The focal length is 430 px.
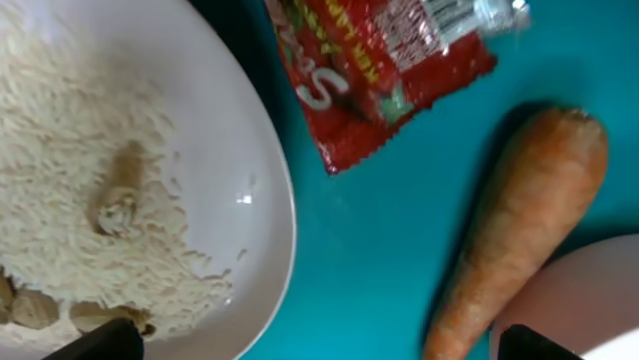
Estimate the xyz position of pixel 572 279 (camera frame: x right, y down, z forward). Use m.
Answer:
(0.085, 0.034, 0.143)

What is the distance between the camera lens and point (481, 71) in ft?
0.39

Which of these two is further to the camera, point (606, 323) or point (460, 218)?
point (460, 218)

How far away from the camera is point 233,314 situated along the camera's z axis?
0.539 ft

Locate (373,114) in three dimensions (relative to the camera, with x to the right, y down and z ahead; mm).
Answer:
(14, -17, 113)

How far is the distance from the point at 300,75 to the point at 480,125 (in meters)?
0.07

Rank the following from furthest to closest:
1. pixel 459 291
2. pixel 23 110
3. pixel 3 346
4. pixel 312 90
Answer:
pixel 3 346 → pixel 459 291 → pixel 23 110 → pixel 312 90

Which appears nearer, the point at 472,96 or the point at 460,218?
the point at 472,96

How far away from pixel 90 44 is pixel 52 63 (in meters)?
0.01

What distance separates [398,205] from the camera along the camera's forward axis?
5.96 inches

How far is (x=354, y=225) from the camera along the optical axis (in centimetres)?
15.6

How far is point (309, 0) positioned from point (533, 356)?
9.1 cm

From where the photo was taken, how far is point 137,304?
0.16 meters

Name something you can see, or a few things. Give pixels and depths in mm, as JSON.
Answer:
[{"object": "red snack wrapper", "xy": [387, 40], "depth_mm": 115}, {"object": "orange carrot", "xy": [525, 241], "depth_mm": 127}, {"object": "pale plate", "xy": [215, 148], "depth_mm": 135}]

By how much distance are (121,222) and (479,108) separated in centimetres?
12.0

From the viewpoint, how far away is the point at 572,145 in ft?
0.38

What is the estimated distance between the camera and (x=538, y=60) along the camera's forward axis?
126 millimetres

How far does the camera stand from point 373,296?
0.17 m
